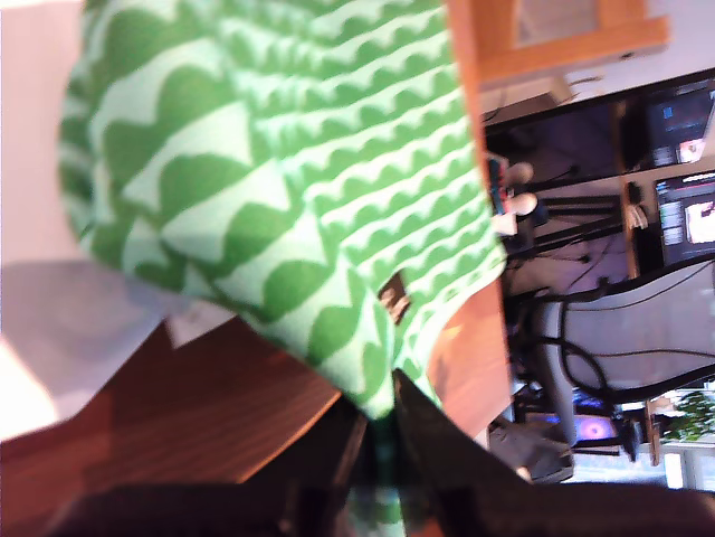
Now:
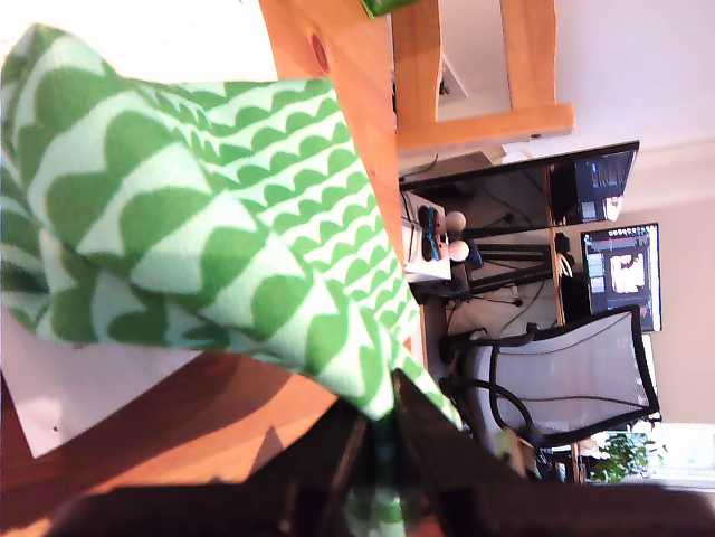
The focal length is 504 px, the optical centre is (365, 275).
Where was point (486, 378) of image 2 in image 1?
[555, 335]
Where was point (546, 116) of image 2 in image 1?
[639, 33]
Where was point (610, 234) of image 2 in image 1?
[686, 181]
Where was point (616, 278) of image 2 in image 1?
[691, 228]
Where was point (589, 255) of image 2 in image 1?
[662, 205]
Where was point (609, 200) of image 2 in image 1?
[685, 145]
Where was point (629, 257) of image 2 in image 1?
[709, 205]
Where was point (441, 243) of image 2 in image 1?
[505, 197]
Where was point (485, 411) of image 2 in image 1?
[554, 368]
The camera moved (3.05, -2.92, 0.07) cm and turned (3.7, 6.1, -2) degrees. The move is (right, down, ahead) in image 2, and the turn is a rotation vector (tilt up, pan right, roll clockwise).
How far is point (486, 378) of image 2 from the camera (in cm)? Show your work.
Match in image 1: (555, 335)
Lens distortion: small
With the camera's turn undone = (555, 335) rotated by (-3.7, -6.1, 2) degrees = (495, 371)
Disparity in x = 495 - 486 = 9 px, too small to triangulate
Depth ≈ 212.8 cm
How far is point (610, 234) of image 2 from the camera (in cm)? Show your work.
Match in image 1: (686, 181)
Lens distortion: small
With the camera's turn undone = (686, 181) rotated by (-3.7, -6.1, 2) degrees = (615, 228)
Disparity in y = 228 - 234 = -6 px, too small to triangulate
Depth ≈ 314.4 cm
